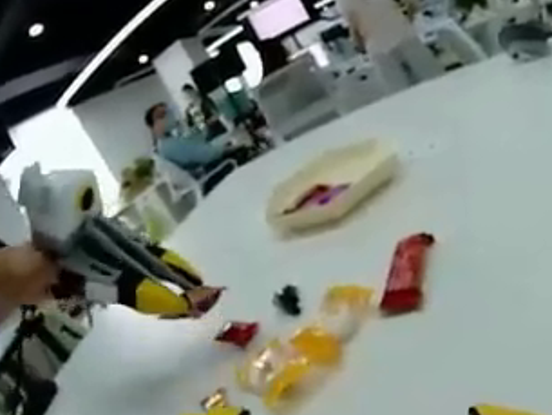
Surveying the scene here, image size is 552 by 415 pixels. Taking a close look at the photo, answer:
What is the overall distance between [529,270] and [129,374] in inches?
18.01

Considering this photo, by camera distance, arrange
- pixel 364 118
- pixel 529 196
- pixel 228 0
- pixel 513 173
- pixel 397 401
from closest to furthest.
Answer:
pixel 397 401
pixel 529 196
pixel 513 173
pixel 364 118
pixel 228 0

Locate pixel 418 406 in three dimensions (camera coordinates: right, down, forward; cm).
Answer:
(7.7, 11.3, 18.4)

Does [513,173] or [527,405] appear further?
[513,173]

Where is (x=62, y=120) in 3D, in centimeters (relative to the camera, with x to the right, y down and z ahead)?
(-325.2, -130.2, 500.0)

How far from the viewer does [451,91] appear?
2.502ft

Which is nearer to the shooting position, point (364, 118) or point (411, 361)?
point (411, 361)

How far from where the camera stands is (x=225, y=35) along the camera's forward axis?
5.81 m

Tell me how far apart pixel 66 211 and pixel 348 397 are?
10.94 inches

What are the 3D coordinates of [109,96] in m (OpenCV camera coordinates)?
(-2.734, -1.755, 5.578)

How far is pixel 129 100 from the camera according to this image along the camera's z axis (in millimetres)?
5753

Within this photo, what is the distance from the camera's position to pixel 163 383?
370mm

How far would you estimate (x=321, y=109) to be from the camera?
91.91 inches

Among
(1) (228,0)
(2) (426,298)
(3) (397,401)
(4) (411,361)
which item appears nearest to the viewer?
(3) (397,401)

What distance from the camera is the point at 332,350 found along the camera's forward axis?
0.26 metres

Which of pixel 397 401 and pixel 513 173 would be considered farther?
pixel 513 173

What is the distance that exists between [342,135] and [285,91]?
4.957 feet

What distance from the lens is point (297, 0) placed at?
2818mm

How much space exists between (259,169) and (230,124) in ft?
10.31

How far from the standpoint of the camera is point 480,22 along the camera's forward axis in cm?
236.4

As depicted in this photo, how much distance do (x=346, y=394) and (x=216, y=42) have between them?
6.33 meters

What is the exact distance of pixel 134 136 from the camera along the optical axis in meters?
5.56

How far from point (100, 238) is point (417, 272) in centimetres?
28.1
